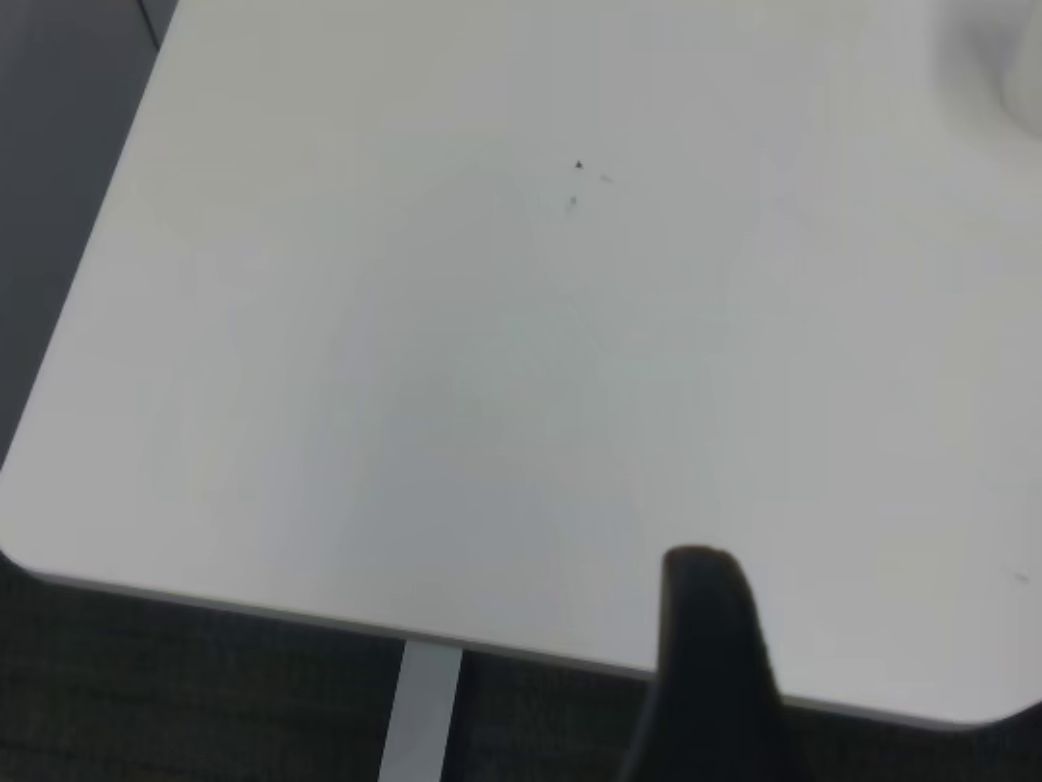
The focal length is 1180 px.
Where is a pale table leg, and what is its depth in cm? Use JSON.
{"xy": [411, 773], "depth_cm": 116.2}
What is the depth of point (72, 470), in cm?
49.8
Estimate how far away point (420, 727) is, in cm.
118.1
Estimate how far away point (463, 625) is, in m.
0.470
